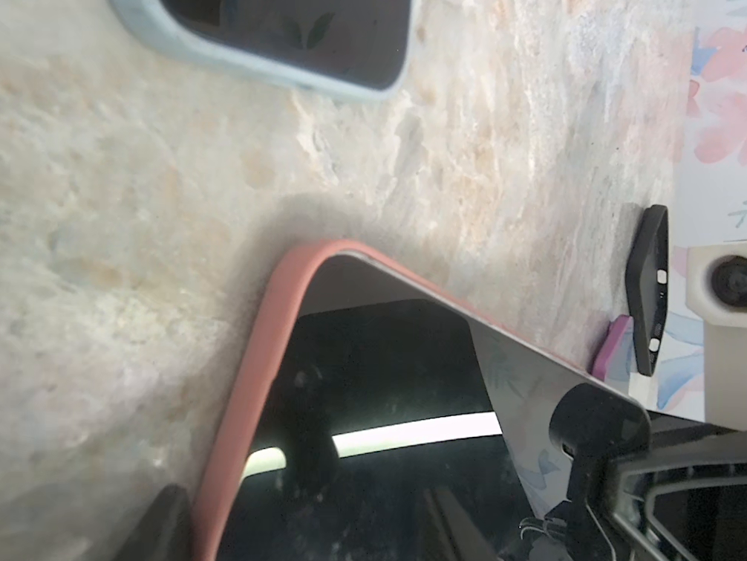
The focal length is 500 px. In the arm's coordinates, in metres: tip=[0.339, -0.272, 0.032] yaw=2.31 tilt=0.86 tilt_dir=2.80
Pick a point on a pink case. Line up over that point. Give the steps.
Pink case: at (246, 386)
Going straight down, the gripper lands at: (277, 499)
Error right in the picture ~ -0.002 m
Error up in the picture ~ 0.020 m
Picture right, in the arm's axes = (cos(yaw), sin(yaw)) = (cos(2.31), sin(2.31)) = (-0.674, 0.739)
Picture up, in the arm's axes = (-sin(yaw), cos(yaw)) = (-0.739, -0.674)
Move = error right * picture right + error up * picture up = -0.002 * (-0.674, 0.739) + 0.020 * (-0.739, -0.674) = (-0.013, -0.015) m
New position = tip + move = (0.339, -0.272) + (-0.013, -0.015) = (0.326, -0.287) m
Distance to move = sqrt((-0.013)**2 + (-0.015)**2) = 0.01985 m
Lined up before moving (within 0.02 m)? 0.01985 < 0.02, so yes
